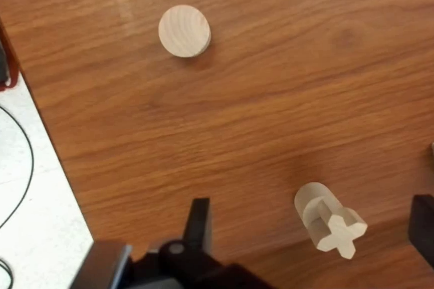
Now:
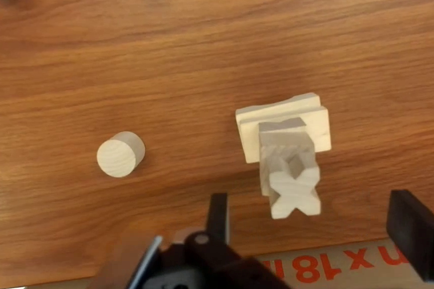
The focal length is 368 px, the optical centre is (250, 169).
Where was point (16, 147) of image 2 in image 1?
hidden
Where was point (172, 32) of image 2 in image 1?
[363, 71]
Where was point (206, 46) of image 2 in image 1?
[399, 80]
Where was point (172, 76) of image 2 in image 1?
[362, 117]
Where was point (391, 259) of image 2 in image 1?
out of view
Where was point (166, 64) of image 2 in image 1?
[356, 106]
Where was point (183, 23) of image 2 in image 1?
[375, 59]
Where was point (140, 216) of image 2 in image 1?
[323, 272]
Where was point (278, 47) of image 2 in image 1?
out of view
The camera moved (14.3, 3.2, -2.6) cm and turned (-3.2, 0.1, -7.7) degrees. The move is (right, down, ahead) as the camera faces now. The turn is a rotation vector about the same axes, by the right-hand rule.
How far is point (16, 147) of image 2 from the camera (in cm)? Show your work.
Match in image 1: hidden, so can't triangulate
Depth ~ 30.1 cm
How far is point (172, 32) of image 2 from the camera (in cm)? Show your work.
Match in image 1: (363, 71)
Lens distortion: small
Without the rotation = (363, 71) rotated by (3.2, -0.1, 7.7) degrees = (378, 65)
Parallax in x = 378 - 172 = 206 px
Pixels from centre = 378 - 250 = 128 px
Depth = (focal length * move right - pixels from centre * move ahead) / parallax = (368 * 14.3 - 128 * (-2.6)) / 206 = (5262.4 - (-332.8)) / 206 = 5595.2 / 206 = 27.2 cm
